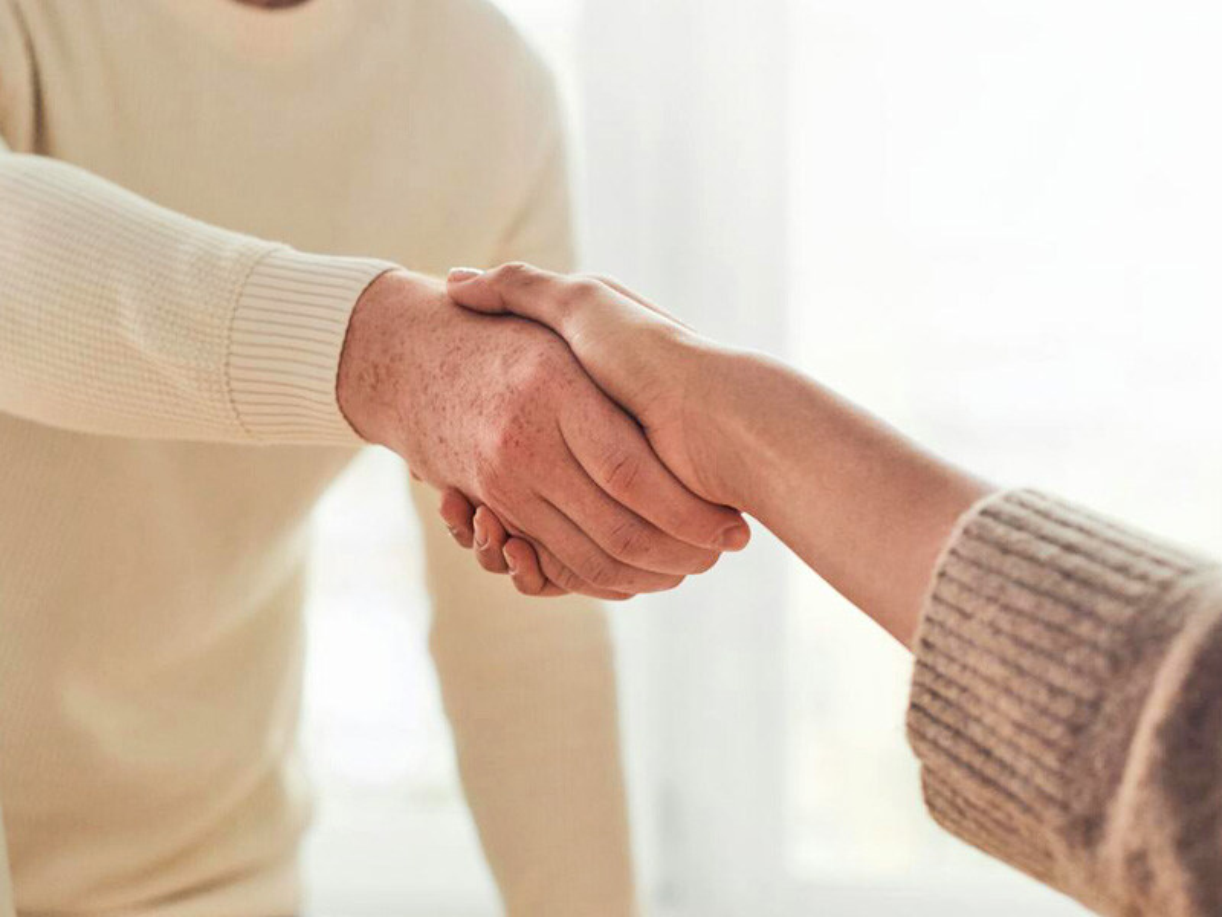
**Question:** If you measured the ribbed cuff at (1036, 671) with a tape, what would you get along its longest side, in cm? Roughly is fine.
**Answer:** 12 centimetres end to end.

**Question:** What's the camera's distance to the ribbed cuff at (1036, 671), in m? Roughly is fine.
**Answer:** Close to 0.77 metres.

